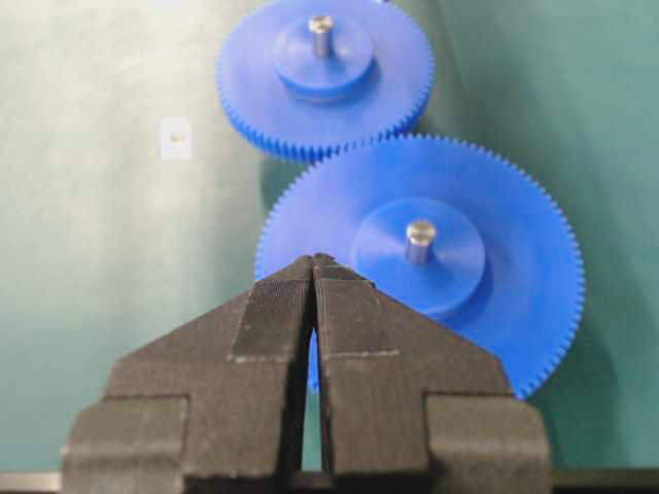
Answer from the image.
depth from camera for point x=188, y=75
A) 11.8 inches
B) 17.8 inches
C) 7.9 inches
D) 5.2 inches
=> B) 17.8 inches
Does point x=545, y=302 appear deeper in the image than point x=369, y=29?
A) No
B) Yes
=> A) No
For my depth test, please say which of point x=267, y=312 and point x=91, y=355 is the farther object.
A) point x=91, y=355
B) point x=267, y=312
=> A) point x=91, y=355
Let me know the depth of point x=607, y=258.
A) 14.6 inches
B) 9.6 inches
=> A) 14.6 inches
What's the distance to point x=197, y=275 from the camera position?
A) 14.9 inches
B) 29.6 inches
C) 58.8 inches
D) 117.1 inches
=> A) 14.9 inches
